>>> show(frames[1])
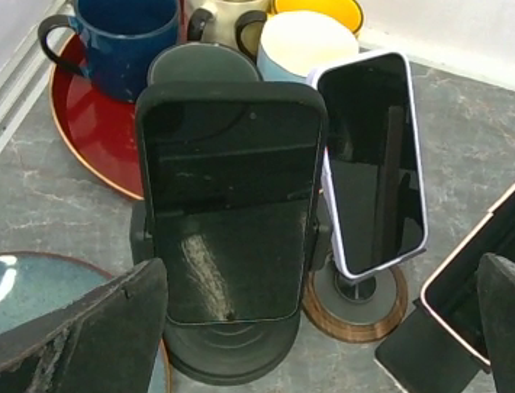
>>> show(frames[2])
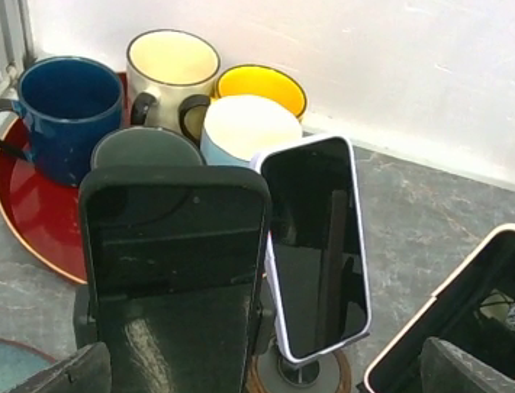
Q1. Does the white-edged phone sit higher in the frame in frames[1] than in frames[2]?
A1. yes

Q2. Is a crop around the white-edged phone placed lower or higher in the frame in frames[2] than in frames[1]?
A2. lower

